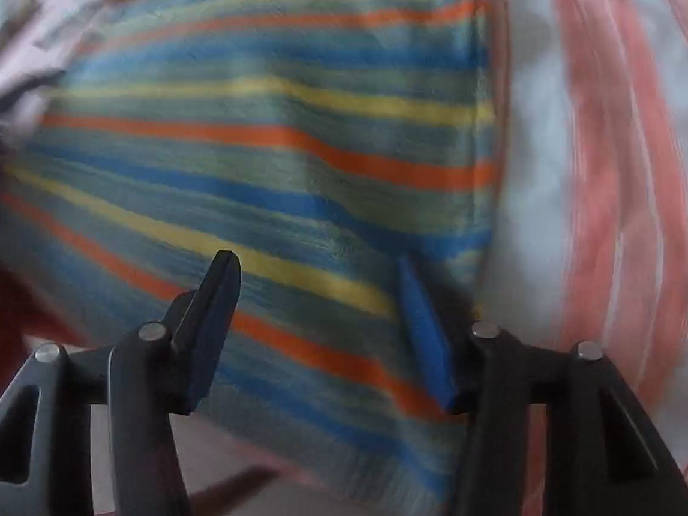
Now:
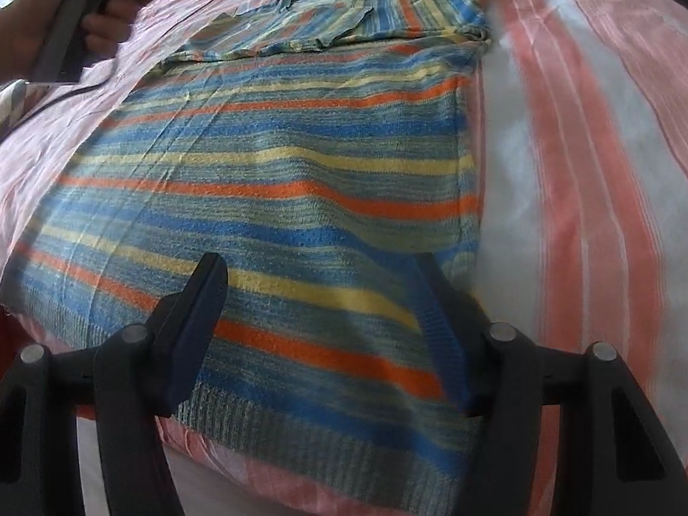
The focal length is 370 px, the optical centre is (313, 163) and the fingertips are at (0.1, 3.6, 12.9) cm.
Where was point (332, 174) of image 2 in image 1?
[319, 116]
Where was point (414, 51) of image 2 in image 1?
out of view
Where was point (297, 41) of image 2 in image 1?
out of view
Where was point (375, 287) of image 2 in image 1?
[363, 274]
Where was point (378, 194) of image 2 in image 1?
[374, 146]
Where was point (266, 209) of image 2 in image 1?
[242, 161]
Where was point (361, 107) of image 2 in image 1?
[359, 25]
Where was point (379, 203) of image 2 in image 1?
[375, 160]
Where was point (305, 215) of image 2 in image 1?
[286, 173]
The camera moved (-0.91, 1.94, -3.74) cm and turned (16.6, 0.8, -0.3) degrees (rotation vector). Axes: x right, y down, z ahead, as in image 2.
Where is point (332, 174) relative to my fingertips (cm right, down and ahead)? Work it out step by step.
Match in image 1: (319, 116)
Lens distortion: small
With the camera's turn undone = (319, 116) rotated by (-16.6, -0.8, 0.3) degrees = (314, 224)
Shift in y = 224 - 174 = 50 px
Pixels from centre = 224 - 163 = 61 px
Depth = (focal length × move down - pixels from centre × move ahead) / shift = (370 × 1.94 - 61 × (-3.74)) / 50 = (717.8 - (-228.14)) / 50 = 945.94 / 50 = 18.9 cm
Right of the camera = (x - centre x) × depth / focal length = (332 - 313) × 18.9 / 370 = 1.0 cm
Down from the camera = (y - centre y) × depth / focal length = (174 - 163) × 18.9 / 370 = 0.6 cm
From the fingertips = (right, down, depth) - fingertips = (1.0, 0.6, 18.9) - (0.1, 3.6, 12.9) = (0.9, -3.0, 6.0) cm
Is that point where the fingertips would close? no
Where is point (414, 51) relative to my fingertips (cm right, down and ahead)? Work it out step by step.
Match in image 1: out of view, so can't triangulate
Depth ≈ 26.8 cm
Right of the camera ≈ 7.8 cm
Down from the camera ≈ -8.6 cm
From the fingertips = (right, down, depth) - fingertips = (7.8, -8.6, 26.8) - (0.1, 3.6, 12.9) = (7.7, -12.2, 13.9) cm
Is that point where the fingertips would close? no
